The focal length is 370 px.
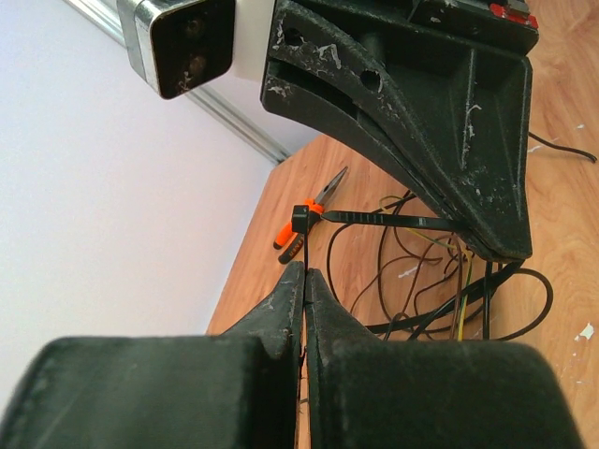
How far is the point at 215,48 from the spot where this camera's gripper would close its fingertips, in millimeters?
103

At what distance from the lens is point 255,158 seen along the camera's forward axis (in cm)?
83.6

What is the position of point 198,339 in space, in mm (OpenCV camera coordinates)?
(-10, 11, 35)

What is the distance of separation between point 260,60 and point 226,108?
2.257 feet

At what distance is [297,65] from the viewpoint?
14.1cm

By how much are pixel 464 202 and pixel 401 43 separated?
65 millimetres

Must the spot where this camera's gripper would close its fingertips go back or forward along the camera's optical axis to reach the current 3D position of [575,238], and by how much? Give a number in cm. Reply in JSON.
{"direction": "forward", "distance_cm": 8.2}

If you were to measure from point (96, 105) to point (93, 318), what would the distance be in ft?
1.217

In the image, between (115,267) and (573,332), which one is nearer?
(573,332)

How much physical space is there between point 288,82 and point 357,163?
1.273ft

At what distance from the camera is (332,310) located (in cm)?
9.7

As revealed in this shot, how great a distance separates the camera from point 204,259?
67.1 centimetres

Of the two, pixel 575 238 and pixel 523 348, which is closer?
pixel 523 348

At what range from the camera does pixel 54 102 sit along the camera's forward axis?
59.4cm

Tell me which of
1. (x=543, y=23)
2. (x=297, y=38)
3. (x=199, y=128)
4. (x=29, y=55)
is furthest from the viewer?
(x=199, y=128)

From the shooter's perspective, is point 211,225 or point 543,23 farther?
point 211,225

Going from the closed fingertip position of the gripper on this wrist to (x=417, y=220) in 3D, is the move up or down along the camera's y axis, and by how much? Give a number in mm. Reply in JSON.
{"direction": "up", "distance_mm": 21}

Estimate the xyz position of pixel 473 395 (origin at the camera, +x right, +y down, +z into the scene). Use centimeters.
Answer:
(1.5, 1.5, 3.1)

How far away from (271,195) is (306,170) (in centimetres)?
10.7

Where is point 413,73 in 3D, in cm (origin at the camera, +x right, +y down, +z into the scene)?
(4.3, -6.1, 14.4)

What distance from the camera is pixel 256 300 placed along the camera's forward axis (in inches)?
20.88

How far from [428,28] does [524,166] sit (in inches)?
2.45

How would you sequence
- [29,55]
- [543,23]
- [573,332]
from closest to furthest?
1. [573,332]
2. [543,23]
3. [29,55]

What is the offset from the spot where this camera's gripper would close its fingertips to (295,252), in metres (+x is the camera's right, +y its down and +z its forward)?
(-0.013, 0.015, 0.359)

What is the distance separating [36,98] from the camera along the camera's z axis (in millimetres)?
578

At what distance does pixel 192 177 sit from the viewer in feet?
2.344

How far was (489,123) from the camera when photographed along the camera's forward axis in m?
0.142
